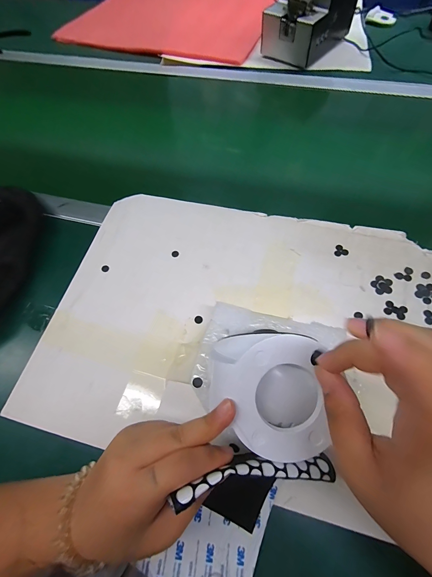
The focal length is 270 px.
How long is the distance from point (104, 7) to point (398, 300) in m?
1.113

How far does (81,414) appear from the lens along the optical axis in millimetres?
300

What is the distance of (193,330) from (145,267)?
0.121 m

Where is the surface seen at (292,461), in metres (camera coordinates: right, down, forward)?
(0.053, 0.120, 0.185)

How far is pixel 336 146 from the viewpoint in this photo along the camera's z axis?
3.590ft

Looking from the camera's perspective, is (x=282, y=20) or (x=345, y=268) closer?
(x=345, y=268)

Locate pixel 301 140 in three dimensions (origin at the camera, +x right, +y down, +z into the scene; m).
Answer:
(0.349, -0.607, 1.087)

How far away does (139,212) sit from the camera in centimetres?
41.6

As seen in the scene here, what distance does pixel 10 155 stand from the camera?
121.9cm

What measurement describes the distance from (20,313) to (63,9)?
0.920 m

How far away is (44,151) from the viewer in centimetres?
129.1

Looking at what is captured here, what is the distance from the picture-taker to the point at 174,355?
31.7cm

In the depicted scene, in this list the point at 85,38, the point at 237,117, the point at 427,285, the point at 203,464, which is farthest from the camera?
the point at 237,117

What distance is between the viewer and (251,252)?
0.383 meters

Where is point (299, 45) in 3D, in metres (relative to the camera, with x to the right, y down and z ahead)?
(0.176, -0.514, 0.561)

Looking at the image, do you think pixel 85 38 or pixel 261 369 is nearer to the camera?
pixel 261 369

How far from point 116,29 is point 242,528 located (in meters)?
1.123

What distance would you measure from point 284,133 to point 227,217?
890 millimetres

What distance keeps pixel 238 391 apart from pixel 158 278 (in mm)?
230

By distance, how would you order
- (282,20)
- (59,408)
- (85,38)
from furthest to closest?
(85,38), (282,20), (59,408)

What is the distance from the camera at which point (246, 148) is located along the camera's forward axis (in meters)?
1.109

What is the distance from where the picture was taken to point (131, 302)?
358mm
